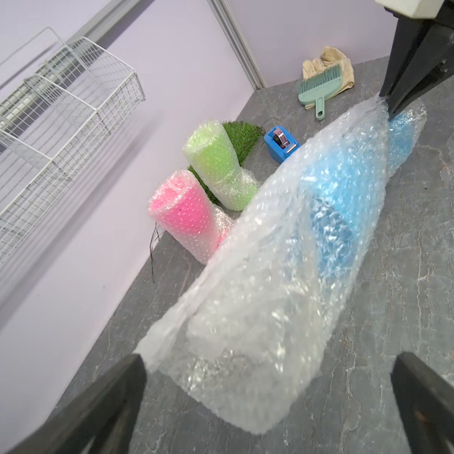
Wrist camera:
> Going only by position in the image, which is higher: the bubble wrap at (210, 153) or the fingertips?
the bubble wrap at (210, 153)
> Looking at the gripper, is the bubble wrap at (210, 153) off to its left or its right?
left
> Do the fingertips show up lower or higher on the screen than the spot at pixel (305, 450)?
higher
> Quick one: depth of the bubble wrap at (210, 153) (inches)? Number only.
19.1
